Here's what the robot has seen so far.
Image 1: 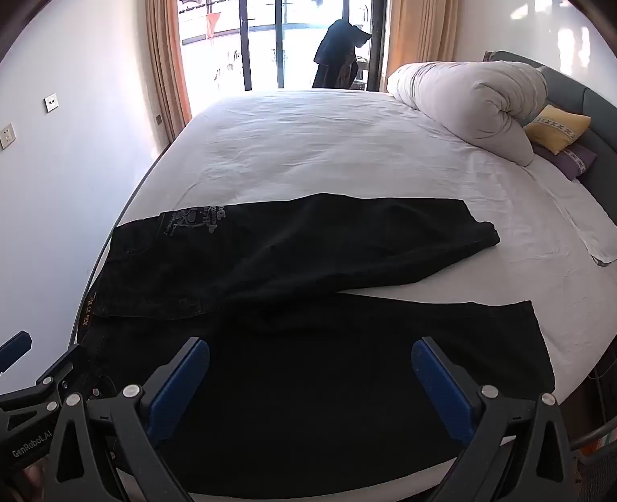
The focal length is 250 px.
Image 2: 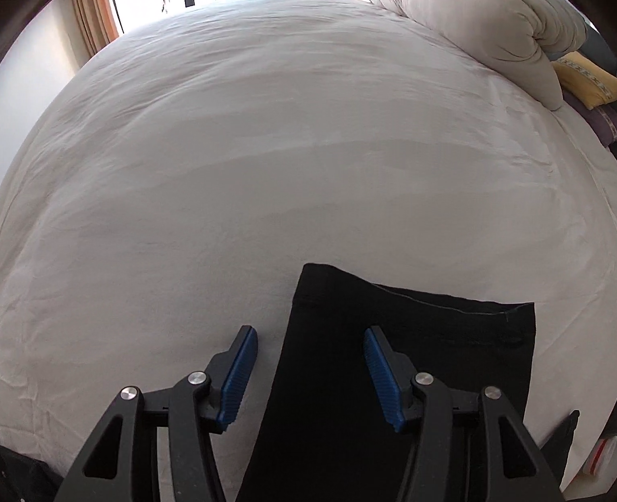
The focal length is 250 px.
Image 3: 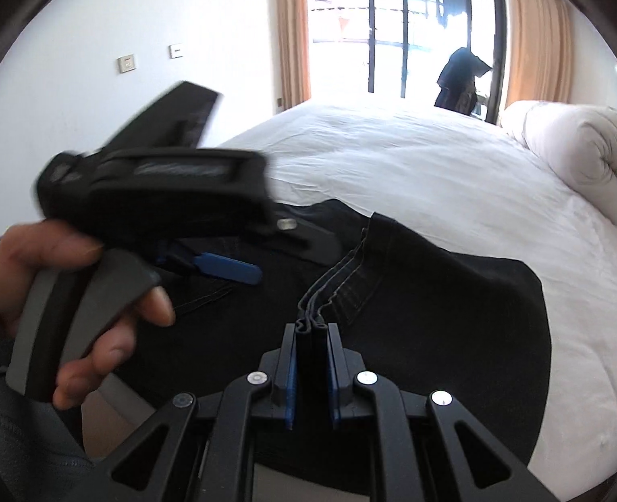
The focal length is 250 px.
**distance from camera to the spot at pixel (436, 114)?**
about 1.076 m

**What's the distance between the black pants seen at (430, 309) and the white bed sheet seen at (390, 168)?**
about 0.377 m

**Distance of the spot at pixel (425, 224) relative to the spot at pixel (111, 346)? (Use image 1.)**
about 0.607 m

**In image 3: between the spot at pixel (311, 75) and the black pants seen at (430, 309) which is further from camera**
the spot at pixel (311, 75)

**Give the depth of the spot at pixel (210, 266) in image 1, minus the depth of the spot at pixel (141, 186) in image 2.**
0.218 m

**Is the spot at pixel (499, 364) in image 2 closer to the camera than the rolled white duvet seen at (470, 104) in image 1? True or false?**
true

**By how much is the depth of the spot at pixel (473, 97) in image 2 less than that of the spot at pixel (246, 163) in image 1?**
0.320 m

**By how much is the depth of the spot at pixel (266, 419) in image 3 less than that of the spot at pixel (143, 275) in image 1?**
0.289 m

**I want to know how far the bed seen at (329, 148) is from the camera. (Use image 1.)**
about 0.677 m

